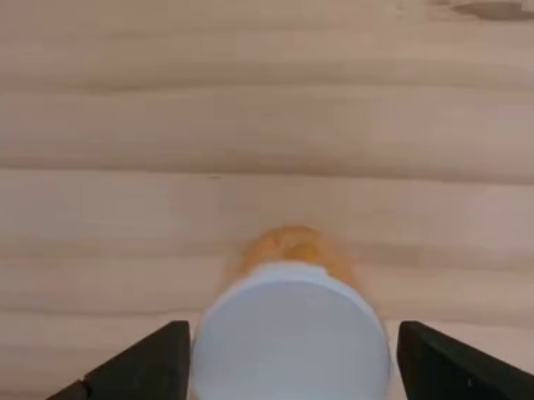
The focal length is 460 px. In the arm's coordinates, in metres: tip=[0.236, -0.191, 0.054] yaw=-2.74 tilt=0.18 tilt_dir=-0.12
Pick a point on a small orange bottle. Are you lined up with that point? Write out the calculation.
Small orange bottle: pixel (291, 353)
Going straight down, the gripper lands at: (298, 338)
Error right in the image ≈ -0.001 m
Error up in the image ≈ -0.003 m
Image right, in the arm's axes = (cos(yaw), sin(yaw)) = (cos(-2.74), sin(-2.74)) = (-0.920, -0.391)
Image up, in the arm's axes = (-sin(yaw), cos(yaw)) = (0.391, -0.920)
Move = error right × image right + error up × image up = -0.001 × (-0.920, -0.391) + (-0.003) × (0.391, -0.920) = (0.000, 0.003) m
Goal = tip + move = (0.236, -0.191) + (0.000, 0.003) = (0.236, -0.188) m
Distance to move = √(0.000² + 0.003²) = 0.003 m
Lined up (within 0.02 m)? 0.003 < 0.02, so yes
